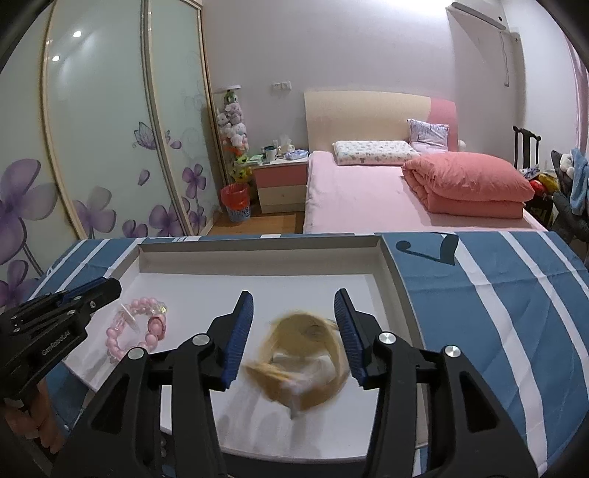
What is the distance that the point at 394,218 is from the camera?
0.924 metres

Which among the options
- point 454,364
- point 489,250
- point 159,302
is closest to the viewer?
point 454,364

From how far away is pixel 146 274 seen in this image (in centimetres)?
26.8

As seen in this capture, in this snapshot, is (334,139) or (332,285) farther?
(334,139)

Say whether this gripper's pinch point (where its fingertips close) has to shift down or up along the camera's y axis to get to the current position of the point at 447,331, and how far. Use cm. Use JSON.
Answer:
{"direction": "down", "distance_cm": 4.7}

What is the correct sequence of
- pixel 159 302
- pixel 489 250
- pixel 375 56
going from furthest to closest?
pixel 375 56
pixel 489 250
pixel 159 302

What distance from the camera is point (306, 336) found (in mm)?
150

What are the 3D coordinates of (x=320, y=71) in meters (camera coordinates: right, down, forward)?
(0.229, -1.479, 1.599)

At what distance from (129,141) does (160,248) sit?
1.163 m

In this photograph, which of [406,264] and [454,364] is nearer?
[454,364]

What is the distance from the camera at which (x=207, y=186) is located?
189.1 cm

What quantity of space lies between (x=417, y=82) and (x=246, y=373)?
2.374 metres

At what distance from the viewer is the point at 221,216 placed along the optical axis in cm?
210.6

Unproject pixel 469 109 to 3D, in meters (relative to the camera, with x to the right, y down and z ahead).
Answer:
(1.783, -1.314, 1.505)

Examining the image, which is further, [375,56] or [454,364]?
[375,56]

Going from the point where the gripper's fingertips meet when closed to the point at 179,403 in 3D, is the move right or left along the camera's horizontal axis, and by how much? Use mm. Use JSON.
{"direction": "left", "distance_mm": 31}

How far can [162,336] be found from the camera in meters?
0.178

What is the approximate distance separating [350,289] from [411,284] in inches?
2.67

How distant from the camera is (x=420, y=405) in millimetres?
101

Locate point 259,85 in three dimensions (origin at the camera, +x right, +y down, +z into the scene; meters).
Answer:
(-0.316, -1.399, 1.711)

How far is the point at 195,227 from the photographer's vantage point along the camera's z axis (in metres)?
1.691

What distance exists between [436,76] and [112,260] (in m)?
2.561

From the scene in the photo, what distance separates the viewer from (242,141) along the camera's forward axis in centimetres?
183.4

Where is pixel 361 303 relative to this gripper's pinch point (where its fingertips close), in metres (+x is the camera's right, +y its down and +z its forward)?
(0.062, 0.025, 0.074)

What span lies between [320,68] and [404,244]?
2.002 metres

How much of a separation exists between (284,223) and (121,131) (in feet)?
4.552

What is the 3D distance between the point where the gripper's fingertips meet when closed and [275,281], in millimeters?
114
